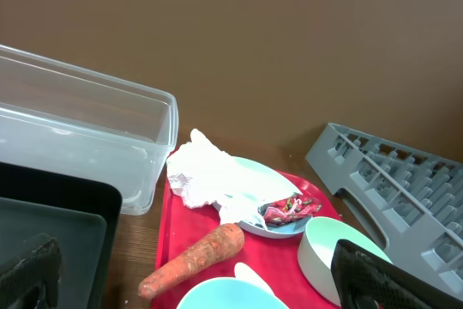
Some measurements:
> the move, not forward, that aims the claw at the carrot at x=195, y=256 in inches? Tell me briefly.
It needs 0.2 inches left and 5.4 inches down.
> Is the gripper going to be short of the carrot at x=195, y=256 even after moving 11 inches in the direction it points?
no
